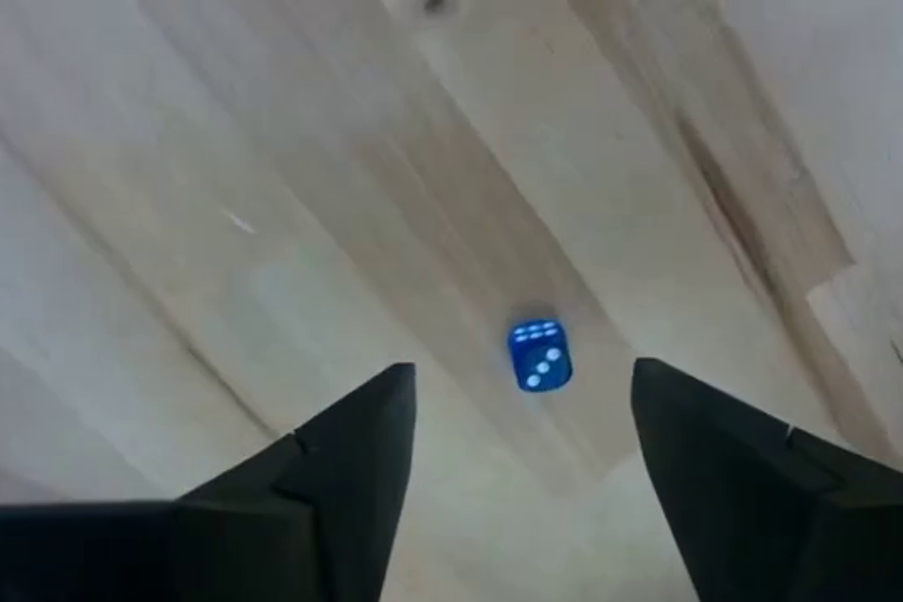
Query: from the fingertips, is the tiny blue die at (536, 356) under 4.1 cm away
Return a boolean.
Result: True
